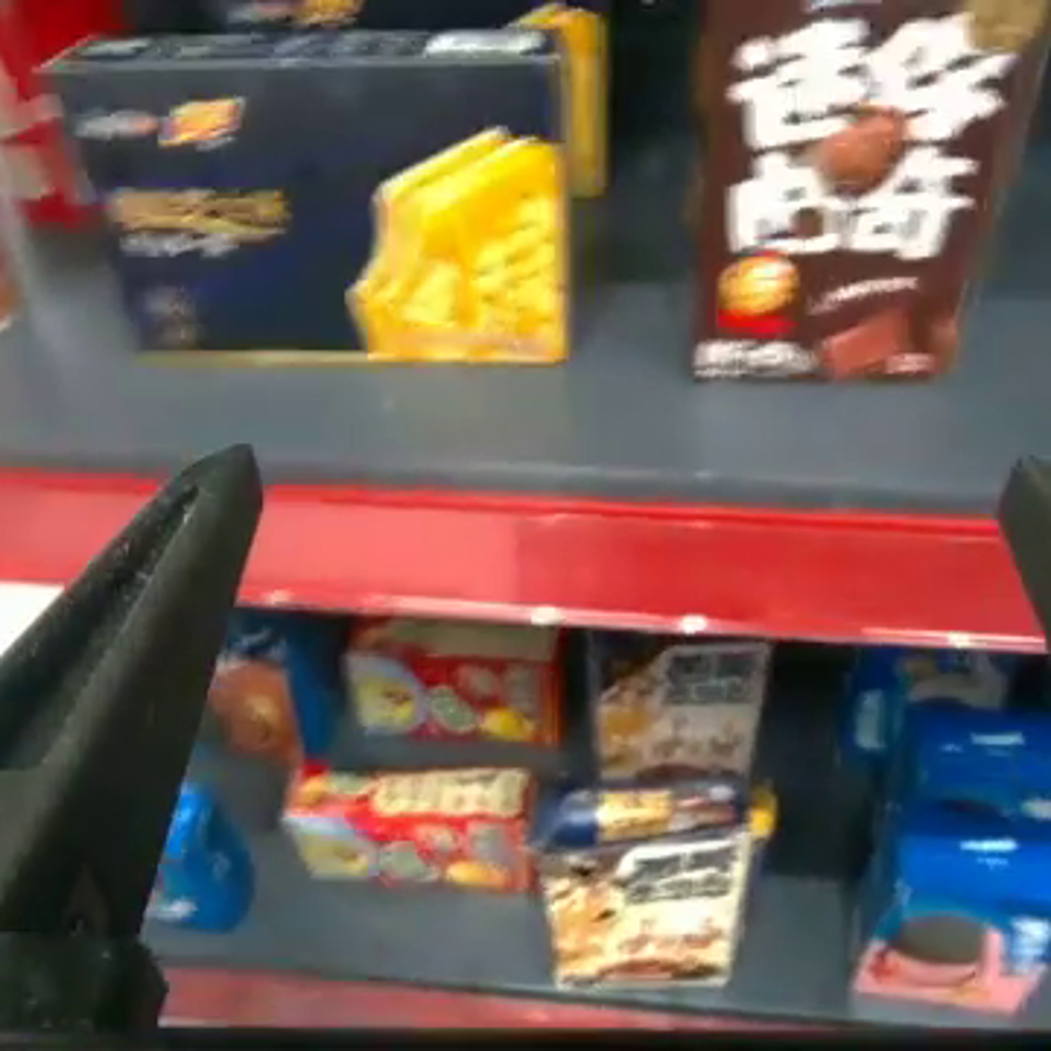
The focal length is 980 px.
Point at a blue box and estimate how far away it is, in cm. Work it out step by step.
Position in the image: (351, 191)
Endpoints: (101, 212), (570, 186)
Span in the image = sqrt((570 - 101)^2 + (212 - 186)^2) = 470 px
True span: about 14.7 cm
Distance from the camera = focal length * true span / span in the image = 980 * 14.7 / 470 = 30.7 cm
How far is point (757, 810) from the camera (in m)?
0.481
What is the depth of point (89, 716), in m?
0.083
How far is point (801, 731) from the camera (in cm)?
67.1
